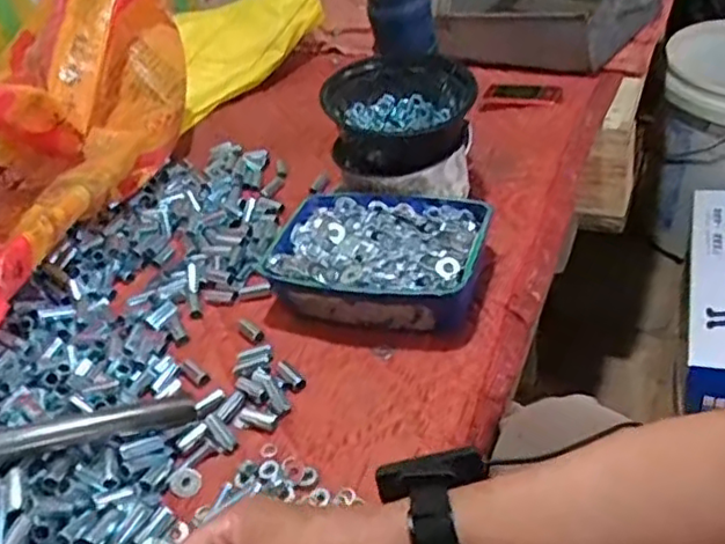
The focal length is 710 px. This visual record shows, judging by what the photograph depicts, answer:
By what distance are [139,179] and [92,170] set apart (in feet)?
0.360

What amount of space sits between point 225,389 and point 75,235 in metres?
0.316

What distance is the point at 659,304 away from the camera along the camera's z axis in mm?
1288

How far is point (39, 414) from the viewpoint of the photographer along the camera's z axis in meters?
0.630

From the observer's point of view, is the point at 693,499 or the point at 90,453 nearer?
the point at 693,499

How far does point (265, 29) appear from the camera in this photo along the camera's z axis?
1.123 meters

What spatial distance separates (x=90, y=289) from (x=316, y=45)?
2.168 ft

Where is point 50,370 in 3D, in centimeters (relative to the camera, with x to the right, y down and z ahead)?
(-28.9, 9.2, 67.2)

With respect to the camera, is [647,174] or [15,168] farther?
[647,174]

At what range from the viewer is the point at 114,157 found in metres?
0.810

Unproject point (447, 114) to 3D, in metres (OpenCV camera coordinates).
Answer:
(0.093, -0.173, 0.776)

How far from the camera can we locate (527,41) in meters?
0.985

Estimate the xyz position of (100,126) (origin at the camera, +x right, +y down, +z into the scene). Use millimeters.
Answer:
(-326, -181, 892)

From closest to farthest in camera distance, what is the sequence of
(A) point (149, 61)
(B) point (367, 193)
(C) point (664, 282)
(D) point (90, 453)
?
(D) point (90, 453) → (B) point (367, 193) → (A) point (149, 61) → (C) point (664, 282)

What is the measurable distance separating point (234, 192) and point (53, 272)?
9.07 inches

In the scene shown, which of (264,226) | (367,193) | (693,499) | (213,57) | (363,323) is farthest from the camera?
(213,57)

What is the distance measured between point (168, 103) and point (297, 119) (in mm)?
192

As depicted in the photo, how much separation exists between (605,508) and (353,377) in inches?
10.94

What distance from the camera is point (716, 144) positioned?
3.951ft

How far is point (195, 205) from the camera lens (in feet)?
2.853

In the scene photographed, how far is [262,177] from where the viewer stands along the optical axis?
927 millimetres

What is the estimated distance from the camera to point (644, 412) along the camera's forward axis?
4.066 ft
